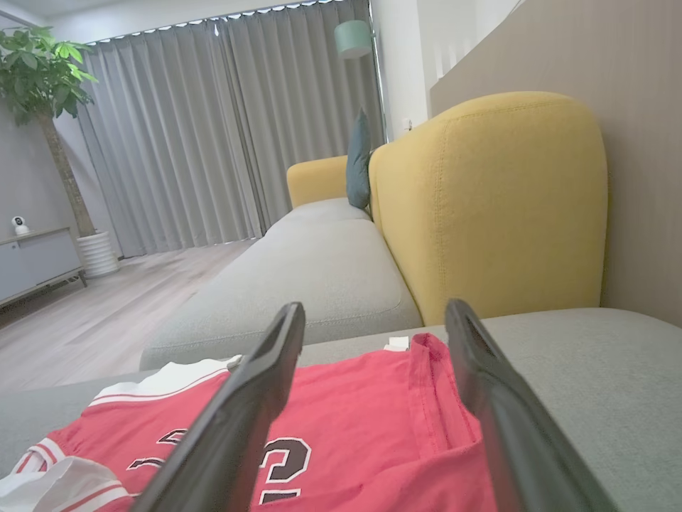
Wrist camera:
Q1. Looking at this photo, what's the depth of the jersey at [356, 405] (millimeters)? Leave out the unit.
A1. 317

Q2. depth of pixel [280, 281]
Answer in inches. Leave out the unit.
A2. 32.3

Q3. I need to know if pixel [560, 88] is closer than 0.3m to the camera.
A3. No.

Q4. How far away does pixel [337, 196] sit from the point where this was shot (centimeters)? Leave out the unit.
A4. 287.6

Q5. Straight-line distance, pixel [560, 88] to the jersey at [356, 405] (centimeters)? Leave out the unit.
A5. 72.1

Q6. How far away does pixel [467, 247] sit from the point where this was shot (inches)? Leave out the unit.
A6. 21.8

